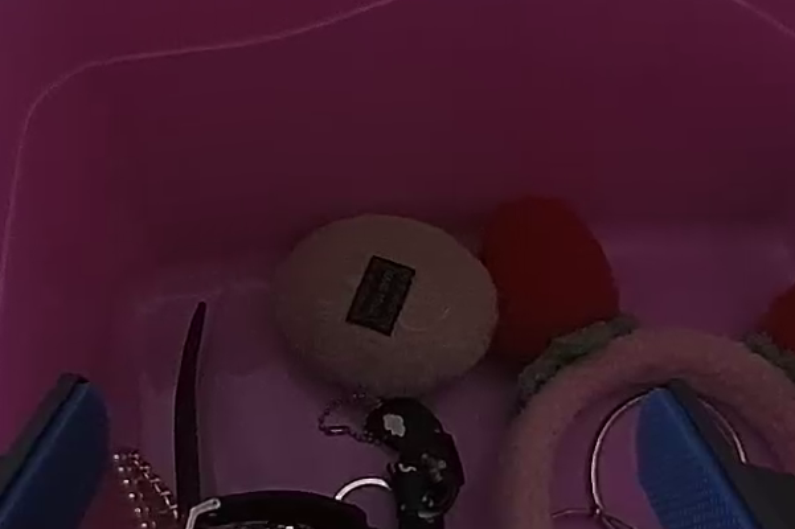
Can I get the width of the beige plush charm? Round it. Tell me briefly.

Roughly 8 cm.

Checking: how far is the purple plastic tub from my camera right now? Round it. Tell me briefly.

Around 21 cm.

